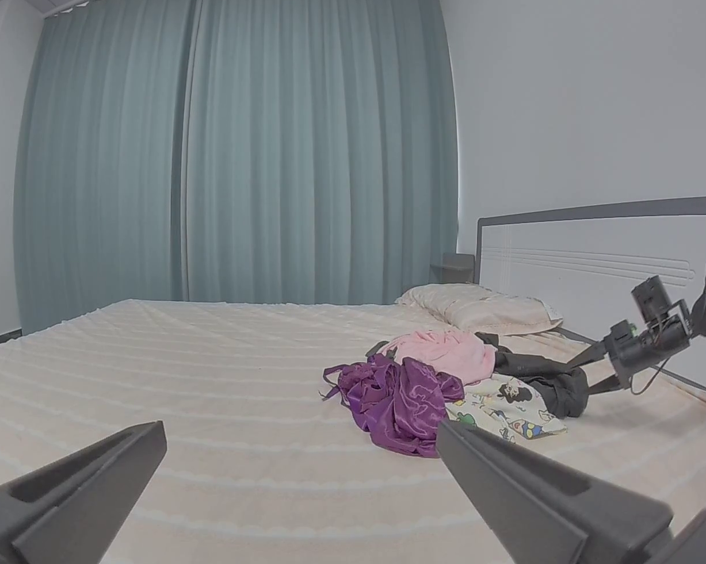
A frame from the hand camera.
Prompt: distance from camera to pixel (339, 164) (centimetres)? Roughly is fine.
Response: 172 centimetres.

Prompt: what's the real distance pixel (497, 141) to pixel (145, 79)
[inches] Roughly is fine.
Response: 87 inches.

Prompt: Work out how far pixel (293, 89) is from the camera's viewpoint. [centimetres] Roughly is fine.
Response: 163 centimetres.

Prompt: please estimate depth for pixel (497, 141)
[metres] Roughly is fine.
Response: 1.41 metres.

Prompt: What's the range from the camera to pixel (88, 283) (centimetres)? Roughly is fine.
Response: 155 centimetres.

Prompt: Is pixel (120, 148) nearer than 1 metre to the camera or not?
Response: No.

